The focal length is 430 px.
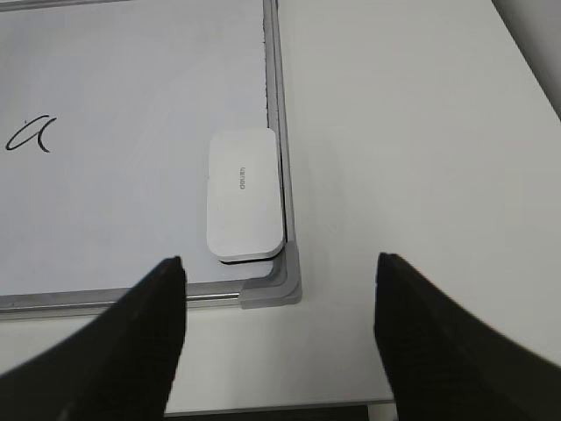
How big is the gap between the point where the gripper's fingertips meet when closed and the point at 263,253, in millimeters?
200

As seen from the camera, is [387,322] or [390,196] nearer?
[387,322]

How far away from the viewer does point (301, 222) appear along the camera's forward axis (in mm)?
367

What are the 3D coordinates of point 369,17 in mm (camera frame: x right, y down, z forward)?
(106, -217, 529)

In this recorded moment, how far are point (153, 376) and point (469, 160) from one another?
14.40 inches

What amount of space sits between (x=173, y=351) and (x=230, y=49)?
444mm

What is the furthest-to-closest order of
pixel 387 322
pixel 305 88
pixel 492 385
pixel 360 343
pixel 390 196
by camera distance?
pixel 305 88 → pixel 390 196 → pixel 360 343 → pixel 387 322 → pixel 492 385

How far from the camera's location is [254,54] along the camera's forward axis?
49.2 centimetres

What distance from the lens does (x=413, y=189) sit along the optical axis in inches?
14.94

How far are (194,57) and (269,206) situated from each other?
244 millimetres

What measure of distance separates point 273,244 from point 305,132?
148 millimetres

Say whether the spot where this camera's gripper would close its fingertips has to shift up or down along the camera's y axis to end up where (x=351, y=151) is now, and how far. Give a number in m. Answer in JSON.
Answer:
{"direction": "up", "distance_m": 0.067}

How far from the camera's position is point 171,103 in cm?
45.4

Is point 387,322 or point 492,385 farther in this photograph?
point 387,322

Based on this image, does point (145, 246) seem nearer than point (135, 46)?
Yes

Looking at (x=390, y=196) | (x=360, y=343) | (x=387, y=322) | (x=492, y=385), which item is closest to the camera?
(x=492, y=385)

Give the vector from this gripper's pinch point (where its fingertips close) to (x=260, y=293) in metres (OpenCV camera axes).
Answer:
(-0.015, 0.047, 0.196)

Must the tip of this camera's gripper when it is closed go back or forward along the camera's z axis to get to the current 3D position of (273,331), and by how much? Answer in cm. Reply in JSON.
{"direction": "forward", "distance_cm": 19.3}

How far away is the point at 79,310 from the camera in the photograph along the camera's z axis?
12.80 inches

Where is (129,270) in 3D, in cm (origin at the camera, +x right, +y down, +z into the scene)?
(-12.1, 6.0, 34.2)

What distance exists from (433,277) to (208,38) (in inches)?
14.64

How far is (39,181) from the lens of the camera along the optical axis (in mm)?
401

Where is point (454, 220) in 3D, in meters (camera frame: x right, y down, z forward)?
(0.143, 0.022, 0.358)

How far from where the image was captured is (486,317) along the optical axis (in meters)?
0.308

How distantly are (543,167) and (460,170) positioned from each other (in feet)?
0.237

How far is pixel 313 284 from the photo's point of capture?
0.333 metres

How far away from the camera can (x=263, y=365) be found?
301 mm
